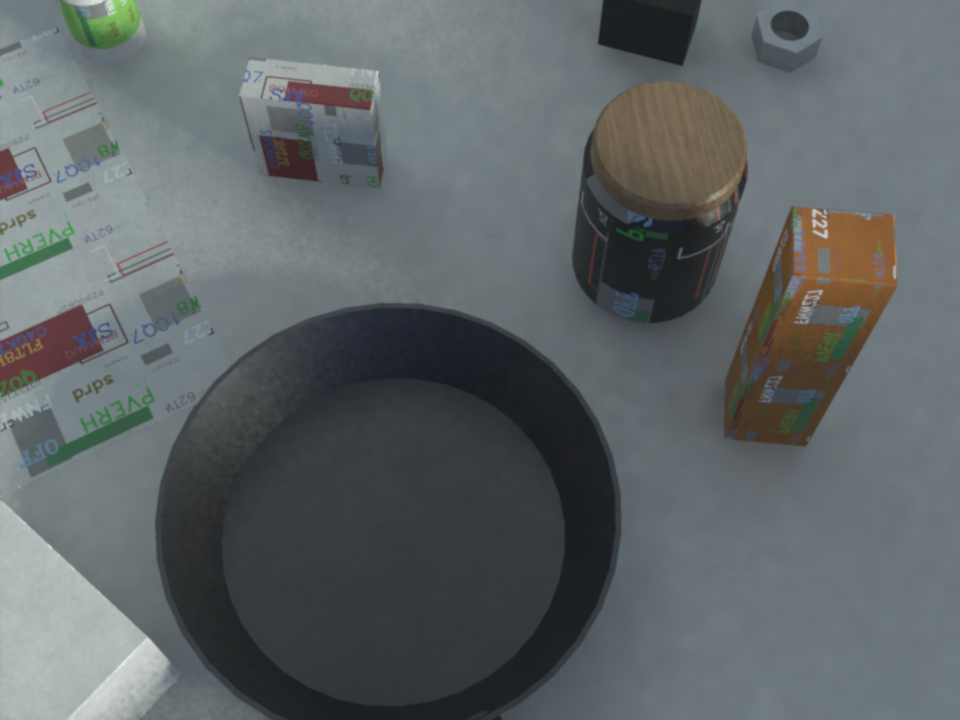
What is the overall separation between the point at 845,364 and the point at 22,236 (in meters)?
0.490

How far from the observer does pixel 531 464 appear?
2.432 ft

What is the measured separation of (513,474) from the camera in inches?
29.09

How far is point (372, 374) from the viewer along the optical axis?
2.500ft

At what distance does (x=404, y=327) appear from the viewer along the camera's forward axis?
29.35 inches

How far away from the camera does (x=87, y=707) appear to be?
61.7cm

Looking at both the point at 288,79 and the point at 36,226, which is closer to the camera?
the point at 288,79

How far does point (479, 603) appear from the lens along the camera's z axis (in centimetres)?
70.7

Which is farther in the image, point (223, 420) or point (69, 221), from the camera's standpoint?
point (69, 221)

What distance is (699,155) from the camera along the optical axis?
2.252ft

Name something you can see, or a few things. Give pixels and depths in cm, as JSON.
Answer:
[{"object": "jar", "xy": [658, 200], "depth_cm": 67.4}, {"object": "nut", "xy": [793, 24], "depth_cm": 87.2}]

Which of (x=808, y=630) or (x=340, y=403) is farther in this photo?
(x=340, y=403)

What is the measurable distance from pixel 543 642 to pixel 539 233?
0.843 feet

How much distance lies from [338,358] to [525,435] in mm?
114

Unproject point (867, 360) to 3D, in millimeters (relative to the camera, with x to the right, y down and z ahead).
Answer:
(225, 0, 774)

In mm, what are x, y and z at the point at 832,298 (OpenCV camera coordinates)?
(158, -28, 600)

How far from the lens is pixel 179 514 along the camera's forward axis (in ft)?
2.287

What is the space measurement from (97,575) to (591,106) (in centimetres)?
41.6
